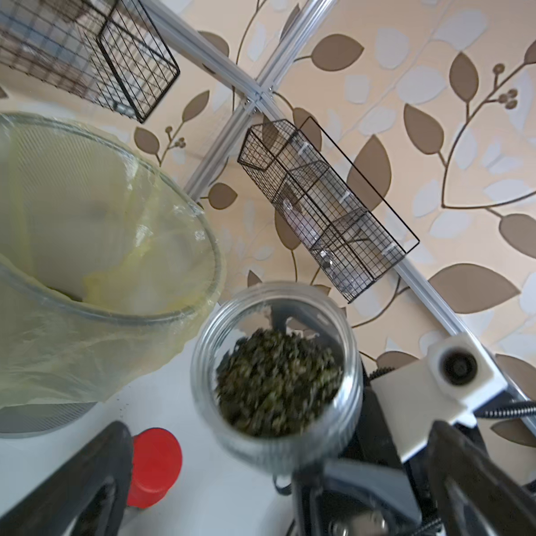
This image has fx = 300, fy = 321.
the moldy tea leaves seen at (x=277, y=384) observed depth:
157 mm.
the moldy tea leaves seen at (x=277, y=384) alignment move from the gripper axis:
Left by 1 mm, then down by 34 mm.
